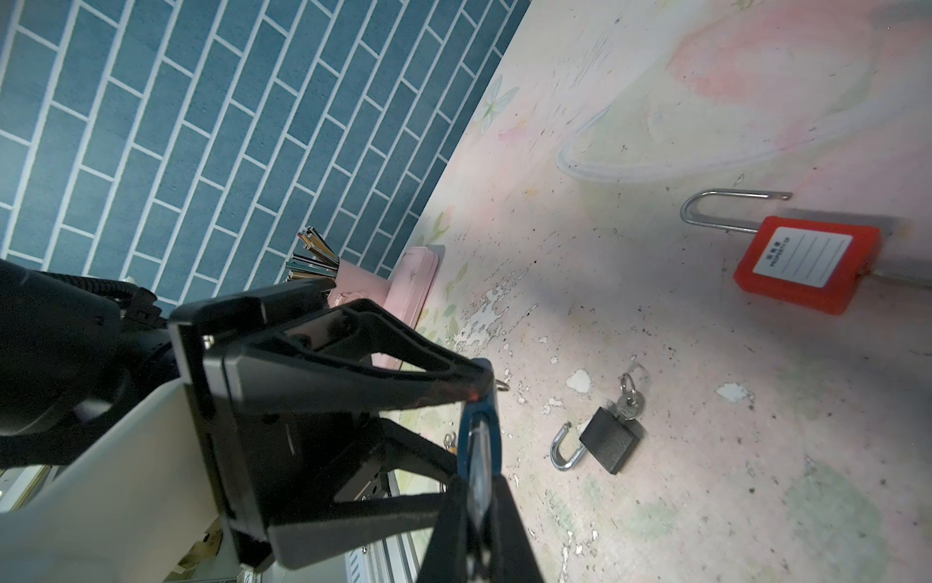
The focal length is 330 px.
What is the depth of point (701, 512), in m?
0.185
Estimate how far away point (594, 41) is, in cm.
40.4
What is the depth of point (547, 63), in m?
0.473
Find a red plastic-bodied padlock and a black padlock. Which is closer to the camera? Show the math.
Red plastic-bodied padlock: at (807, 262), depth ≈ 17.0 cm
Black padlock: at (607, 438), depth ≈ 22.6 cm
Comparison: 17.0 < 22.6
Closer to the camera: red plastic-bodied padlock
